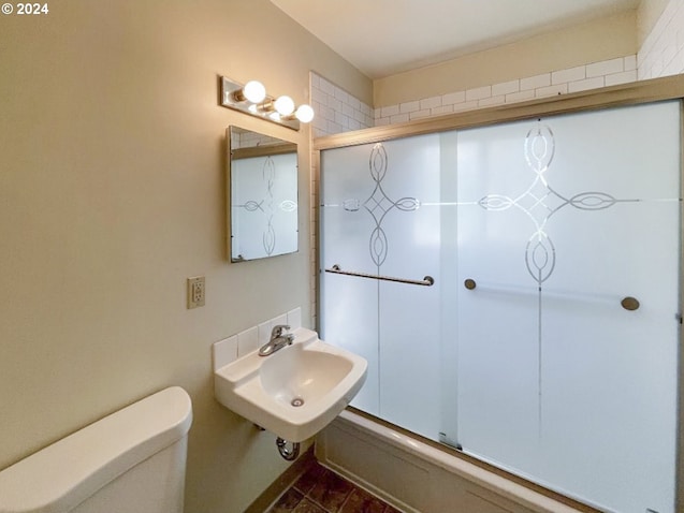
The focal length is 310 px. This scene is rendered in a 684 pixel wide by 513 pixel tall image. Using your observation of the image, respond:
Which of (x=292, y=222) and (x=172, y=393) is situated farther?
(x=292, y=222)

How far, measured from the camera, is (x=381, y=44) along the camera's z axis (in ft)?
5.93

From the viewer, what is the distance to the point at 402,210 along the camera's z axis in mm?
1582

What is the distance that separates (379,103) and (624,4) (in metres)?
1.36

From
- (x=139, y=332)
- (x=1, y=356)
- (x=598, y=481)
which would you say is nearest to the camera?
(x=1, y=356)

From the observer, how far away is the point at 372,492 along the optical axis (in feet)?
5.12

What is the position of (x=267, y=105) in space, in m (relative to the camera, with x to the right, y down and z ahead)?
(-0.33, -0.67, 1.36)

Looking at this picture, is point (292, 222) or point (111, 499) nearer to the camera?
point (111, 499)

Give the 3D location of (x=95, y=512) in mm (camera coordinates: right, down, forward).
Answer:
(-587, 609, 728)

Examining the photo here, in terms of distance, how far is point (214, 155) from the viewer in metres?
1.19

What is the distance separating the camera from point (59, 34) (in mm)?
794

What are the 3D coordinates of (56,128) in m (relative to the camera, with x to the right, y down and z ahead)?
(-0.74, -0.33, 0.79)

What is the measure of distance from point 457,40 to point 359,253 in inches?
53.7

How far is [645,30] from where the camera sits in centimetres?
141

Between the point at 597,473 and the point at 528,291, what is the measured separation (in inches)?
28.6

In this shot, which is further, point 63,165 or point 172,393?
point 172,393

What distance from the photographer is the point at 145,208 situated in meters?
0.99

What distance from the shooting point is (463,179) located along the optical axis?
4.63 feet

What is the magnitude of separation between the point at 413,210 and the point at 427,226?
0.36 feet

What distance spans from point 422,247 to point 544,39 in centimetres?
140

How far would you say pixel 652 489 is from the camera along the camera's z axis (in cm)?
109

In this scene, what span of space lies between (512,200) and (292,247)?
1046 mm

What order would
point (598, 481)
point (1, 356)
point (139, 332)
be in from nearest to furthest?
point (1, 356) < point (139, 332) < point (598, 481)
